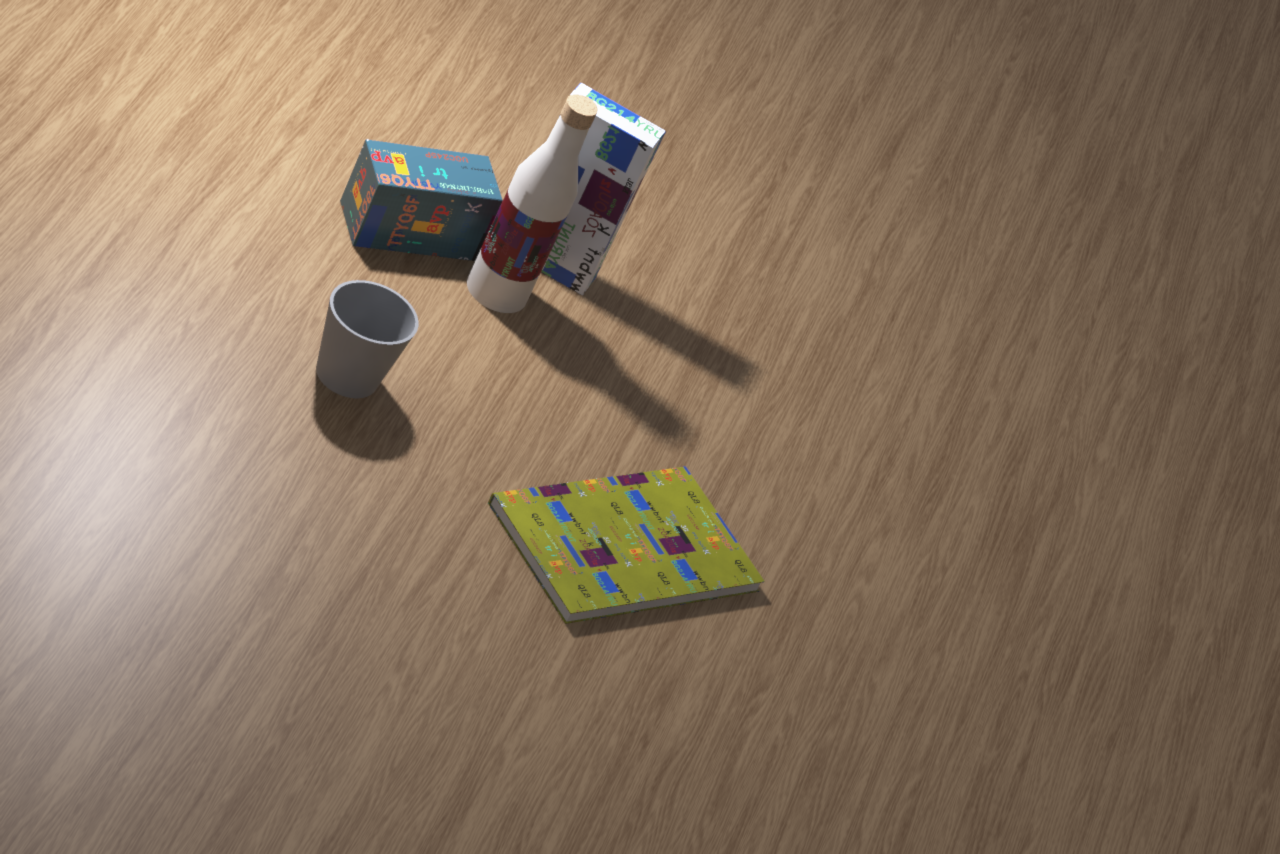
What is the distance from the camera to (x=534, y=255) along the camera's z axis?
3354mm

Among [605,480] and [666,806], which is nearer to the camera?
[666,806]

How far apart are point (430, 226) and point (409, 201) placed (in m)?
0.040

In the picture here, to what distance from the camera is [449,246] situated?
3.415 metres

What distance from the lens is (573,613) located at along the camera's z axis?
311.2cm

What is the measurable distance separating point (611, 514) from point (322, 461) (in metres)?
0.264

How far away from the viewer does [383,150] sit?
337.7cm

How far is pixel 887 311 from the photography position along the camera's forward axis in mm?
3628

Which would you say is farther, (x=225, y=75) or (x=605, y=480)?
(x=225, y=75)

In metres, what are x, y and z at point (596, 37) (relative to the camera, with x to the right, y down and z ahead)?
(-0.045, -0.407, 3.793)

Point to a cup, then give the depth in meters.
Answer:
(363, 337), 3.168 meters

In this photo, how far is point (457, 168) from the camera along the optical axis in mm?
3399

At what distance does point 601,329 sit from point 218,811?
0.790 meters

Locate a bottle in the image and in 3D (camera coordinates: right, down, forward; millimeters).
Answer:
(532, 213), at (-98, -195, 3320)

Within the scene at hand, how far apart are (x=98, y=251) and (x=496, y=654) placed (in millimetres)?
538

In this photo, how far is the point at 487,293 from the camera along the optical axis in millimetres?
3385

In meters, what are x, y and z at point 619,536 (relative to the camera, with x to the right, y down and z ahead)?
(-0.018, 0.097, 3.203)

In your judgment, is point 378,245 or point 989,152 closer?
point 378,245

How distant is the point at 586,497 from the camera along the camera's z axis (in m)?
3.225
